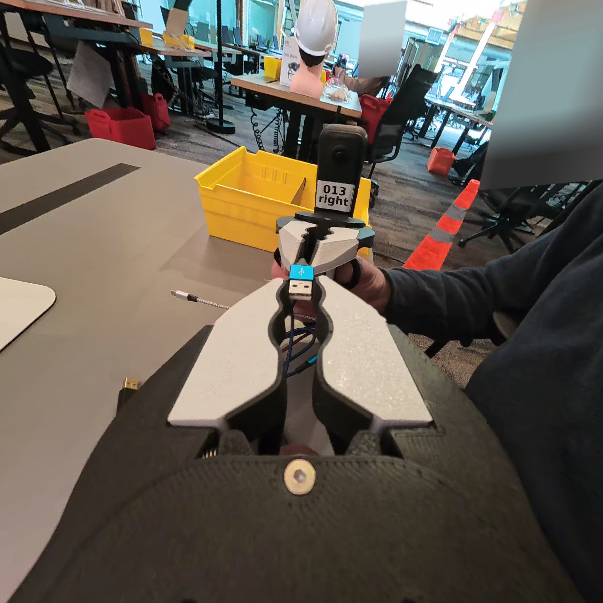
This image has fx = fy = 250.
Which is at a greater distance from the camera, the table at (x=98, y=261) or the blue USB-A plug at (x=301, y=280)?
table
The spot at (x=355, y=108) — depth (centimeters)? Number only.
148.7
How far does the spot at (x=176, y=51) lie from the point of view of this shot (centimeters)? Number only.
252.9
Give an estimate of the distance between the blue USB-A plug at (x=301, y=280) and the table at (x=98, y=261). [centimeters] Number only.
37.6
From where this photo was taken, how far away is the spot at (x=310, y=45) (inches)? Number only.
49.1
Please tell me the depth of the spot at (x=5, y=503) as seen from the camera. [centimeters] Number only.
18.4
